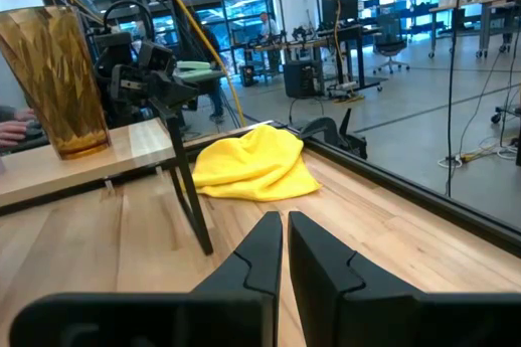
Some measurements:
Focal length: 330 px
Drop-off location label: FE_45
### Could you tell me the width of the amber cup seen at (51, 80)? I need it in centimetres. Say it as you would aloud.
Eight centimetres.

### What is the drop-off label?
The drop-off label is FE_45.

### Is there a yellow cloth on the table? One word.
Yes

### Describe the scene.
A black gripper points over a light wooden tabletop where a crumpled yellow cloth lies near the far edge. To the left, an amber tumbler stands on a raised wooden shelf with a black support. Behind the table is a workspace with a grey floor, desks, chairs and cables.

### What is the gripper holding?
Nothing, it's empty.

